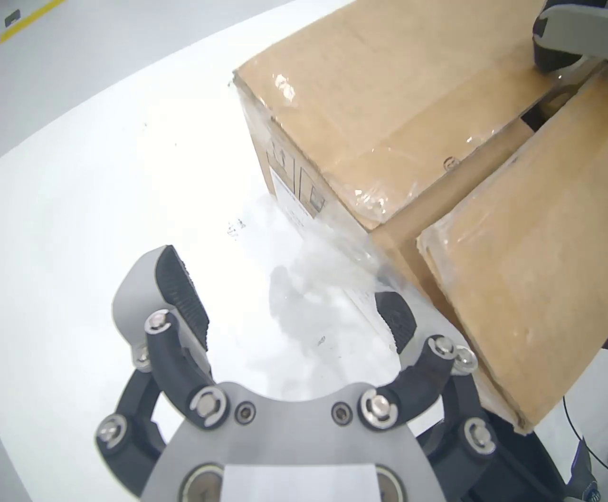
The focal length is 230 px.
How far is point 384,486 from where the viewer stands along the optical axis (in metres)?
0.05

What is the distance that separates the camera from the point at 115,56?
10.85 inches

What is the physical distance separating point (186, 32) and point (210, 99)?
0.11 m

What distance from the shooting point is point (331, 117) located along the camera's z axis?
0.11m

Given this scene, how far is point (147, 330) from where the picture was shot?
0.07 m

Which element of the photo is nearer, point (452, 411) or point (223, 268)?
point (452, 411)

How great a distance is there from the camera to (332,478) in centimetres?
4.7

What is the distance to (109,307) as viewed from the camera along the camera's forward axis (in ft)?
0.85

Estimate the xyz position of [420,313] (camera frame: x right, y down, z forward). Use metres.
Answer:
(0.050, 0.024, 0.089)

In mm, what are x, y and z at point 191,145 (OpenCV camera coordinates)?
(-135, -138, 287)

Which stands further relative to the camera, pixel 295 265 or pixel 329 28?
pixel 295 265

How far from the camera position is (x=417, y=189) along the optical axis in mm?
107

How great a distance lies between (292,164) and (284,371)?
22.2 cm

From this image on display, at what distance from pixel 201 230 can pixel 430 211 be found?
0.24 metres

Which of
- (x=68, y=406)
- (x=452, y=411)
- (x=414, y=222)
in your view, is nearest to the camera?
(x=452, y=411)

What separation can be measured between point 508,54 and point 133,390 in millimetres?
246

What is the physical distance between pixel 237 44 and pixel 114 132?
8.31 inches

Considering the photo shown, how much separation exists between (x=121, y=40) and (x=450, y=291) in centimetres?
44.8

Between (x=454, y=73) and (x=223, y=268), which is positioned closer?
(x=454, y=73)

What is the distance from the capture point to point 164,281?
8.4 cm

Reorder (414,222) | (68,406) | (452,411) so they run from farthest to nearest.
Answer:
1. (68,406)
2. (414,222)
3. (452,411)

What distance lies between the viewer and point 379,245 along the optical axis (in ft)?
0.36

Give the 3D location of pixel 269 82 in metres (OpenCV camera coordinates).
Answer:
(-0.014, -0.091, 0.118)
